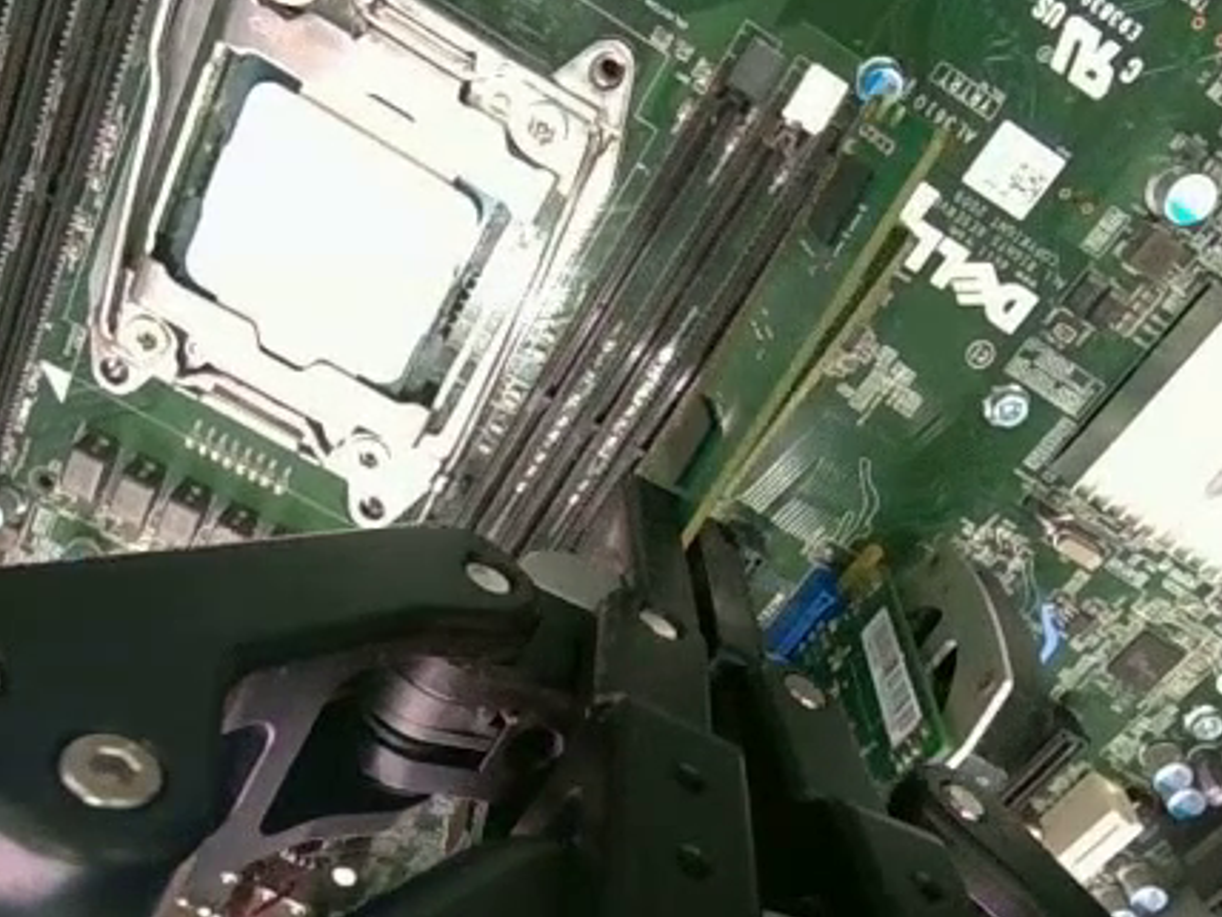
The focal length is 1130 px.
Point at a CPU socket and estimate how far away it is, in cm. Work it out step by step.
Position in the image: (352, 198)
Endpoints: (271, 438), (419, 0)
Apparent size = √((419 − 271)² + (438 − 0)²) = 462 px
Actual size ≈ 8.3 cm
Depth = focal length × actual size / apparent size = 1130 × 8.3 / 462 = 20.3 cm
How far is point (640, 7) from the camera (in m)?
0.180
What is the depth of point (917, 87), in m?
0.183
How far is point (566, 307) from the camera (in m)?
0.205
